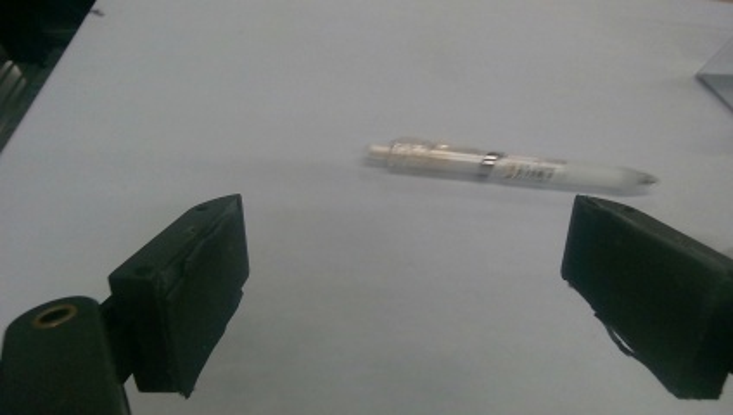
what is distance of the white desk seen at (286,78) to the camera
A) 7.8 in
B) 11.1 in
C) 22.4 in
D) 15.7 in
A) 7.8 in
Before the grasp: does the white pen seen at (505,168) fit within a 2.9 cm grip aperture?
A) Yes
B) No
A) Yes
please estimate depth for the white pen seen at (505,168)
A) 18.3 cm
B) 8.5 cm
A) 18.3 cm
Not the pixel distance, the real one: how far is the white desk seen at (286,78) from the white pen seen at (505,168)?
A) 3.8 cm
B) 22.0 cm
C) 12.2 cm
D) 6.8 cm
C) 12.2 cm
